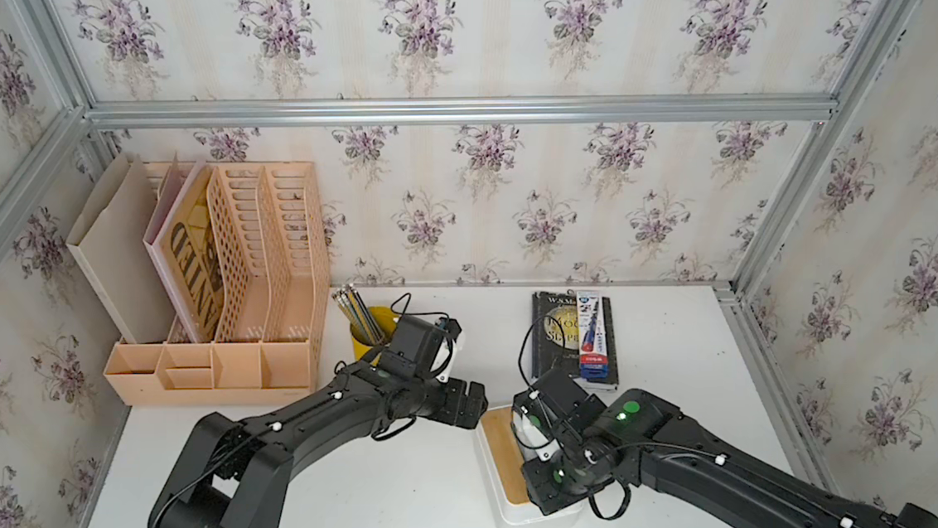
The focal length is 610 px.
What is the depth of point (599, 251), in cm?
121.1
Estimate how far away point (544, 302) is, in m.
1.187
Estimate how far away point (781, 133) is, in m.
1.030
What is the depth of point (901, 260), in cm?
87.2
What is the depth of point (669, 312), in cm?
119.7
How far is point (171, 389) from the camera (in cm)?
102.7
